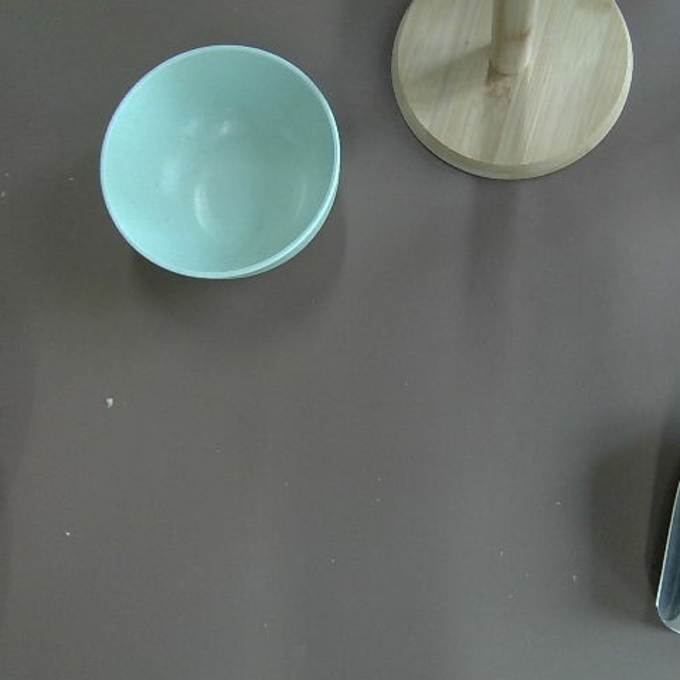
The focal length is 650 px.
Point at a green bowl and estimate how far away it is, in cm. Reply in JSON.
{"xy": [221, 149], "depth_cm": 40.8}
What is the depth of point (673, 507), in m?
0.356
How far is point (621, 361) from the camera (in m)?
0.390
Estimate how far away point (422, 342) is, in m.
0.398
